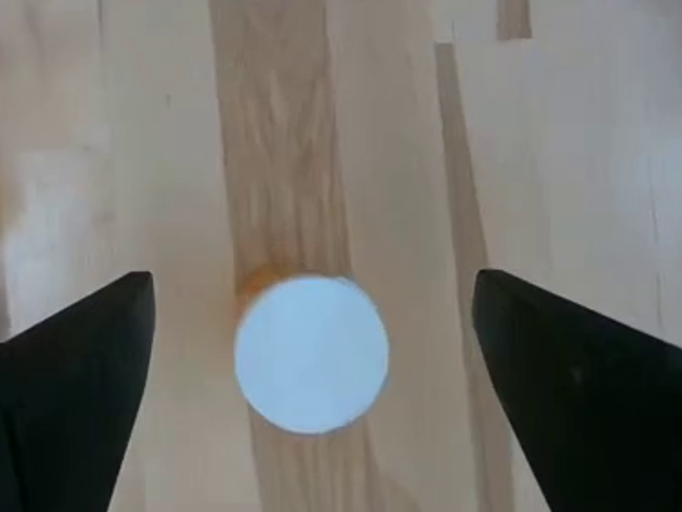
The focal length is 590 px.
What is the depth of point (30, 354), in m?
0.072
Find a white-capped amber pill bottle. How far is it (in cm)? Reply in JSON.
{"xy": [310, 352], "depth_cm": 16.9}
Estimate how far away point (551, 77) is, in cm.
24.8
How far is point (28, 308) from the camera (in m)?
0.225
